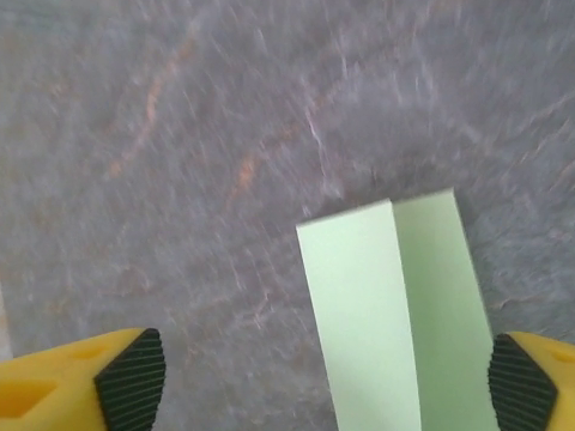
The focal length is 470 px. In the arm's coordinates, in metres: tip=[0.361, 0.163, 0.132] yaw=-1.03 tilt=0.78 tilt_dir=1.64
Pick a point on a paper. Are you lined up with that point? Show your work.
Paper: at (406, 375)
Going straight down, the gripper lands at: (527, 235)
Error right in the image: about -0.050 m
Error up in the image: about -0.076 m
Image right, in the arm's axes = (cos(yaw), sin(yaw)) = (cos(-1.03), sin(-1.03)) = (0.515, -0.857)
Image up, in the arm's axes = (-sin(yaw), cos(yaw)) = (0.857, 0.515)
Move = error right * image right + error up * image up = -0.050 * (0.515, -0.857) + (-0.076) * (0.857, 0.515) = (-0.091, 0.004) m
New position = tip + move = (0.361, 0.163) + (-0.091, 0.004) = (0.270, 0.167) m
Distance to move = sqrt((-0.091)^2 + 0.004^2) = 0.091 m
Lined up (within 0.02 m)? 0.091 >= 0.02, so no
